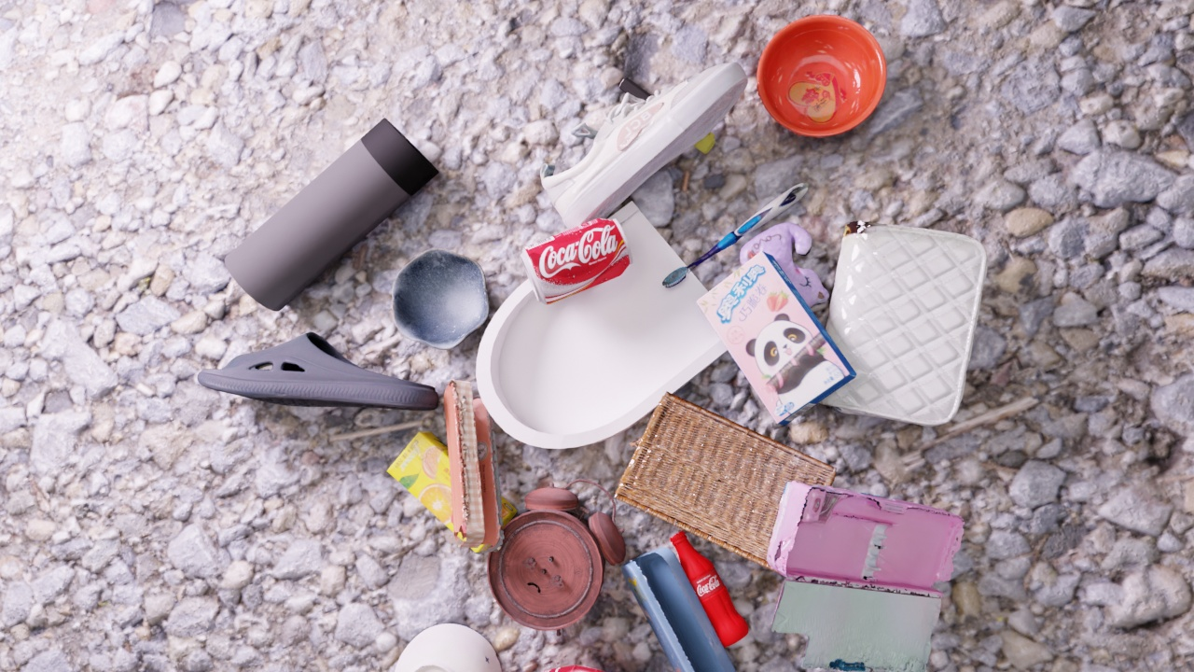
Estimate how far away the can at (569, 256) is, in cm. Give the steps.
Edges: (528, 278), (625, 240)
True size across the view ≈ 10.8 cm
Size in pixels = √((625 − 528)² + (278 − 240)²) = 104 px
Focal length ≈ 860 px
Distance from the camera = focal length × true size ÷ size in pixels = 860 × 10.8 ÷ 104 = 89.3 cm
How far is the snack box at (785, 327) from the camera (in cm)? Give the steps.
Edges: (729, 275), (818, 402)
True size across the view ≈ 15.4 cm
Size in pixels = √((818 − 729)² + (402 − 275)²) = 155 px
Distance from the camera = focal length × true size ÷ size in pixels = 860 × 15.4 ÷ 155 = 85.4 cm
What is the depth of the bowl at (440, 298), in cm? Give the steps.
Edges: (440, 249), (440, 349)
True size across the view ≈ 10.9 cm
Size in pixels = 349 − 249 = 100 px
Distance from the camera = focal length × true size ÷ size in pixels = 860 × 10.9 ÷ 100 = 93.7 cm
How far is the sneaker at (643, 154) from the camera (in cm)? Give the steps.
Edges: (555, 208), (735, 62)
True size across the view ≈ 24.1 cm
Size in pixels = √((735 − 555)² + (208 − 62)²) = 232 px
Distance from the camera = focal length × true size ÷ size in pixels = 860 × 24.1 ÷ 232 = 89.3 cm
